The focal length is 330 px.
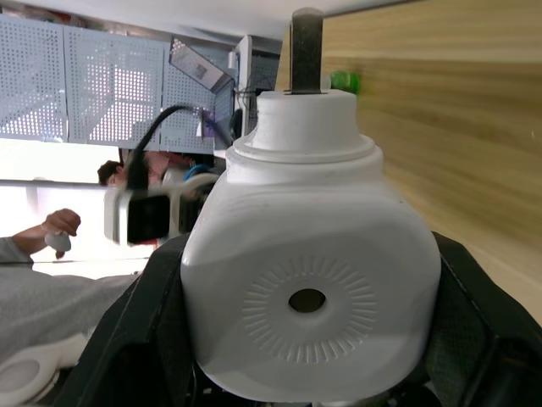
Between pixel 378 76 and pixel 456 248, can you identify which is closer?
pixel 456 248

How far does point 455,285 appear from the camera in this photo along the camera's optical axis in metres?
0.07

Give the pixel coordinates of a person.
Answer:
[63, 222]

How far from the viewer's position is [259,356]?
0.255 feet

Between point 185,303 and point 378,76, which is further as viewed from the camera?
point 378,76

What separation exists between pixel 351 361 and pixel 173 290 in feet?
0.15

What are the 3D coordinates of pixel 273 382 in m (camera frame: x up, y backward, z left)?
(-0.045, -0.081, -0.001)

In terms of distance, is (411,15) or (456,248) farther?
(411,15)

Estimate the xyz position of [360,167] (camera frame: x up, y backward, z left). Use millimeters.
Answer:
(7, -71, -19)

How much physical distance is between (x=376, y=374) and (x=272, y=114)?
0.214 feet

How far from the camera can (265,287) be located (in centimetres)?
7.1

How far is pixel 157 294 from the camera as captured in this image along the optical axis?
6.5cm

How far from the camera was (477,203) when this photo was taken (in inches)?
9.90

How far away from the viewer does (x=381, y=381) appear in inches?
3.11

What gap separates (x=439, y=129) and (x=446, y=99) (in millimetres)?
25

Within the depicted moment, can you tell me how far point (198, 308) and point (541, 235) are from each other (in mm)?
235

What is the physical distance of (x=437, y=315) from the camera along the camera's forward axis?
7.5 cm

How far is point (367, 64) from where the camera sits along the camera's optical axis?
0.39m
